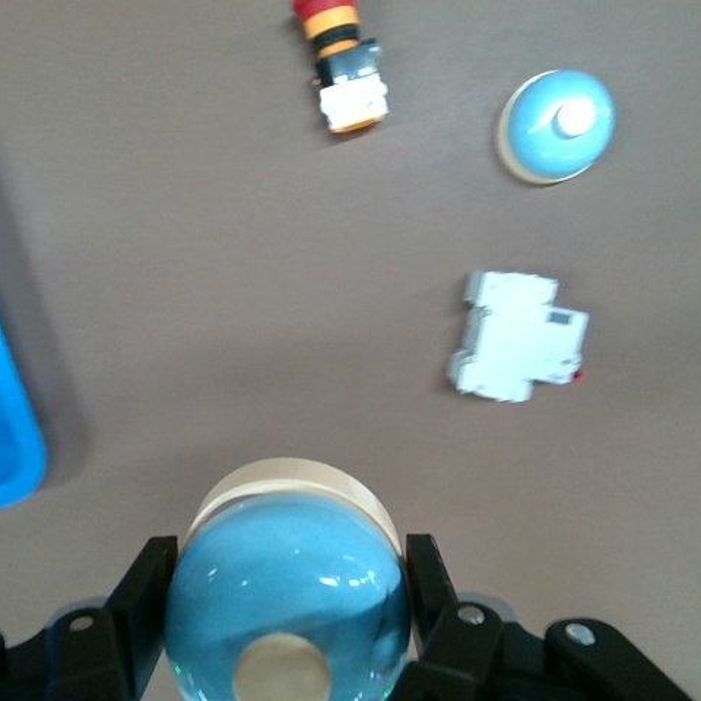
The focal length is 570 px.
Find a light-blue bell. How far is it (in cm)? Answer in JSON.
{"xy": [560, 117], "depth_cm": 31.1}
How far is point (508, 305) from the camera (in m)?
0.338
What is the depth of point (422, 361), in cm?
38.1
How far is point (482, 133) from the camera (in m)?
0.352
